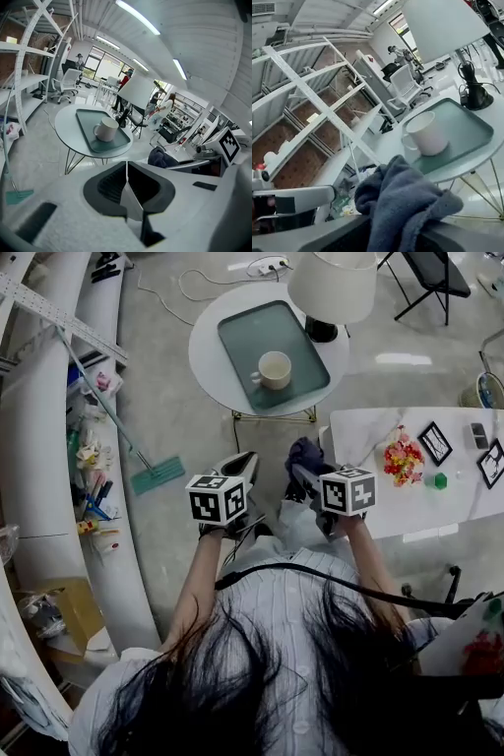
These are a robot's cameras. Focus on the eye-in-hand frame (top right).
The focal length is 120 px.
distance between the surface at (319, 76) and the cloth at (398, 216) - 1820 millimetres
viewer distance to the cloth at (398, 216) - 70 millimetres
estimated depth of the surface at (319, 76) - 1557 millimetres
